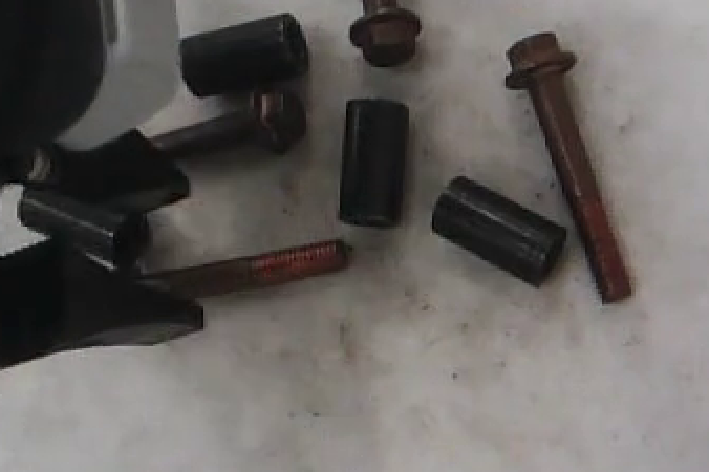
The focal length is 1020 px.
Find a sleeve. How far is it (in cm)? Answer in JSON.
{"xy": [498, 229], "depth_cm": 27.6}
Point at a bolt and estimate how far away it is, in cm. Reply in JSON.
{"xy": [565, 162], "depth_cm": 27.8}
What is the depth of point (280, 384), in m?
0.303
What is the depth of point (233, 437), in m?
0.305
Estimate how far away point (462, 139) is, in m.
0.295
